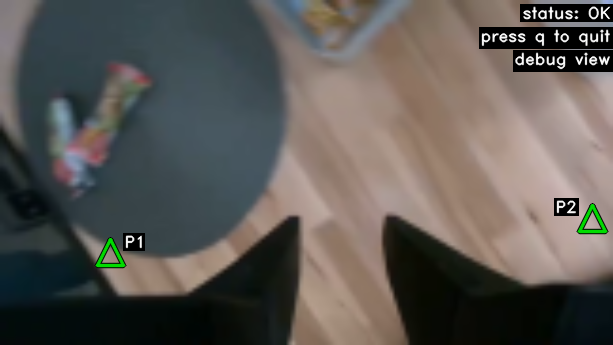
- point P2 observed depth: 32 centimetres.
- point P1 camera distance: 42 centimetres.
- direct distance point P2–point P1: 58 centimetres.
